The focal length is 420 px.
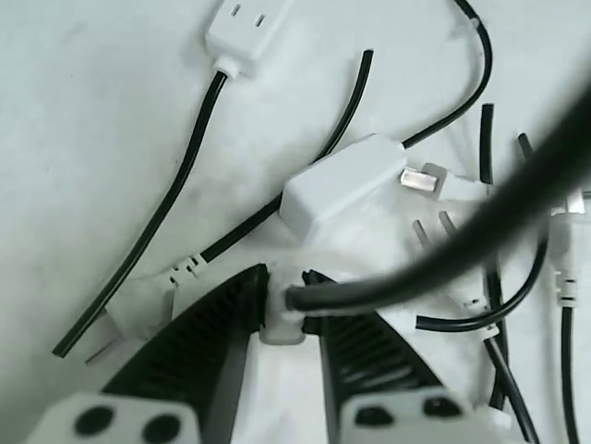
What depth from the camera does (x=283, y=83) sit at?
0.19m

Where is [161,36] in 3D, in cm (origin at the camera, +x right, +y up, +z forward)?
(-6.1, 8.5, 20.0)

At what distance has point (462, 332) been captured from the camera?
16.8 cm

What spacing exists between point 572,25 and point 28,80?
0.882 ft

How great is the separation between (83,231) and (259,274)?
0.278ft

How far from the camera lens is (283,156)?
7.26 inches

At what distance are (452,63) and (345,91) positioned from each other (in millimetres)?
56

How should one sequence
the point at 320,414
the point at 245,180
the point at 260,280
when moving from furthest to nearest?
the point at 245,180
the point at 320,414
the point at 260,280

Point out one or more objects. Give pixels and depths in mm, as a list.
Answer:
- white plug (278,326): 121 mm

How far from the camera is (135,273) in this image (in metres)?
0.17

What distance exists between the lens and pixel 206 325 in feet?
0.34

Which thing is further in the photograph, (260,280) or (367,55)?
(367,55)

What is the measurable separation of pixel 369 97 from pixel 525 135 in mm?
75

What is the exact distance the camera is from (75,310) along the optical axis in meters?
0.16

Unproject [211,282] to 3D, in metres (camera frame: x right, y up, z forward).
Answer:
(-0.031, -0.027, 0.166)

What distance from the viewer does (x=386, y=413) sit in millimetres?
75

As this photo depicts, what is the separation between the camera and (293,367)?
15.9cm

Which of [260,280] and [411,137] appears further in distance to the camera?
[411,137]
